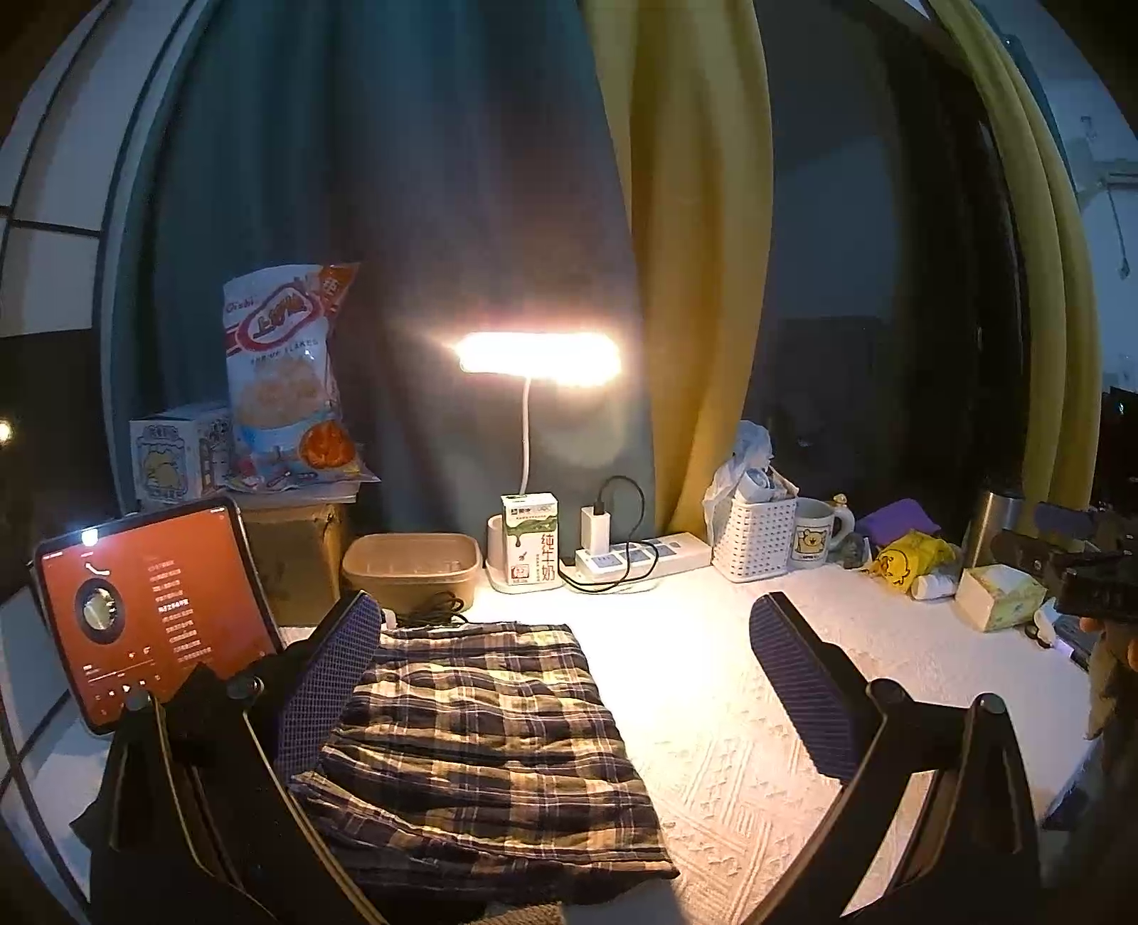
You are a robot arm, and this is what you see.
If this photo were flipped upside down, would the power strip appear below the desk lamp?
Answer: no
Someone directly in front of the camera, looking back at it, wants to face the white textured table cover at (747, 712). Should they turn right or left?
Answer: left
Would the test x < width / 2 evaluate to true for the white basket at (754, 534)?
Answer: no
